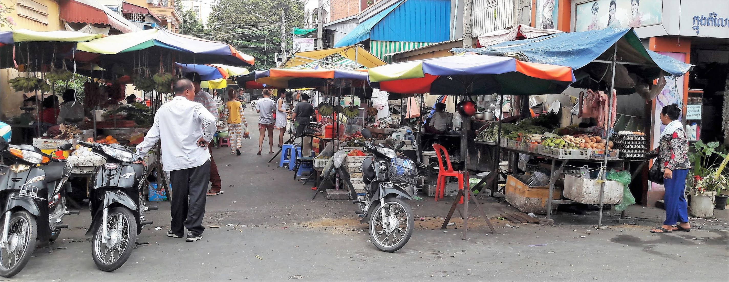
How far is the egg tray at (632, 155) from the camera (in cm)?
710.2
